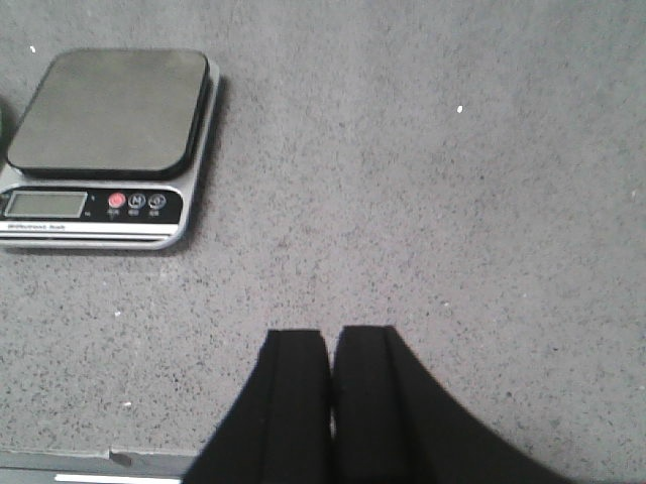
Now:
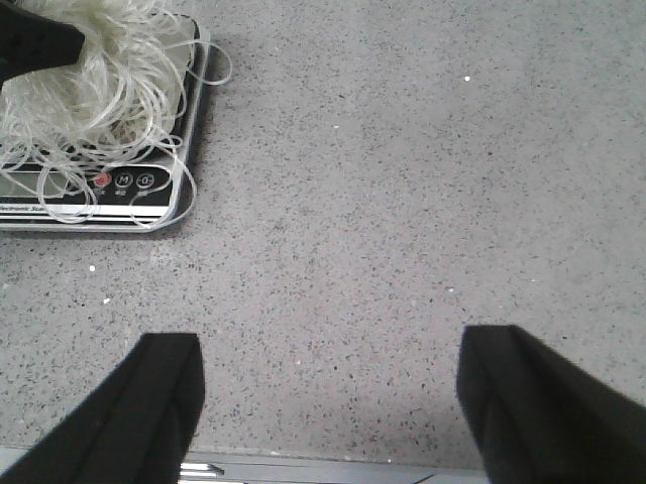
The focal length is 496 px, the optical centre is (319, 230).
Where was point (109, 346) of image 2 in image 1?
[120, 356]
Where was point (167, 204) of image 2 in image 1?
[177, 222]
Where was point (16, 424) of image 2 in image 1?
[29, 430]
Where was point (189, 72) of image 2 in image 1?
[199, 103]
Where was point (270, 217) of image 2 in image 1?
[274, 235]
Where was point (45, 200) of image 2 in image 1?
[62, 219]
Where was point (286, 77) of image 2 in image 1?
[289, 107]
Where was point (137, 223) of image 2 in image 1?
[149, 240]
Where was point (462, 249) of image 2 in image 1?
[457, 266]
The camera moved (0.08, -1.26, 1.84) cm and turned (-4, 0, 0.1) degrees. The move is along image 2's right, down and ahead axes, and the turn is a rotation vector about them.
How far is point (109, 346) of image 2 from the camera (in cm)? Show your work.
Same point in image 1: (120, 356)
Lens distortion: small
With the camera's turn undone = (120, 356) rotated by (4, 0, -0.1) degrees = (123, 320)
Disparity in y = 320 - 346 = -26 px
Pixels from centre = 320 - 230 = 90 px
Depth = (focal length × move down - pixels from centre × move ahead) / disparity = (496 × (-1.26) - 90 × 1.84) / (-26) = (-624.96 - 165.6) / (-26) = -790.56 / (-26) = 30.4 cm
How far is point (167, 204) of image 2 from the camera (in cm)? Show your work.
Same point in image 1: (177, 222)
Lens distortion: small
With the camera's turn undone = (177, 222) rotated by (4, 0, -0.1) degrees = (176, 188)
Disparity in y = 188 - 204 = -16 px
Pixels from centre = 188 - 230 = -42 px
Depth = (focal length × move down - pixels from centre × move ahead) / disparity = (496 × (-1.26) - (-42) × 1.84) / (-16) = (-624.96 - (-77.28)) / (-16) = -547.68 / (-16) = 34.2 cm
